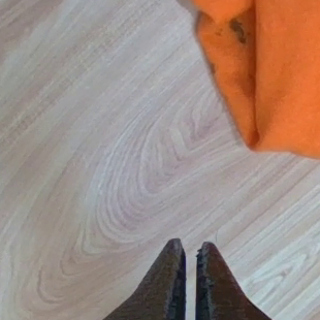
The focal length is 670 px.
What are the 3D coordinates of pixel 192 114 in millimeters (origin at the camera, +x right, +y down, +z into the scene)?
(15, -21, 304)

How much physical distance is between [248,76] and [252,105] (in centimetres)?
1.3

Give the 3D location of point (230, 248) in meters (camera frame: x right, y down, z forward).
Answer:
(0.036, 0.044, 0.333)

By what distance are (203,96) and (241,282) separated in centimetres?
10.1

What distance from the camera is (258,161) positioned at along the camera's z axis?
0.319m

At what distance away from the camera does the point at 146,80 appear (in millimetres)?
294

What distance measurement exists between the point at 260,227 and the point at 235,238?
14 mm

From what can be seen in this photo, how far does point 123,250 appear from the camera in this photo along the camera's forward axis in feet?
1.049

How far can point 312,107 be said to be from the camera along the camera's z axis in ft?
0.991

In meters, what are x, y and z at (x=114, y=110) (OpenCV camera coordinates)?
(-0.019, -0.021, 0.295)

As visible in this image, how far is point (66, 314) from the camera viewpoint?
32.4 centimetres

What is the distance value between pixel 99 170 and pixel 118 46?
0.056 metres

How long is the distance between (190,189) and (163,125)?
1.37 inches

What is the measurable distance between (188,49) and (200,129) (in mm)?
38

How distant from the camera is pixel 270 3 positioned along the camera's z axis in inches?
10.95

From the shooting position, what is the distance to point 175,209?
0.319m

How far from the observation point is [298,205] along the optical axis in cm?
33.4

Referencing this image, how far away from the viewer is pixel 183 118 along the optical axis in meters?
0.304
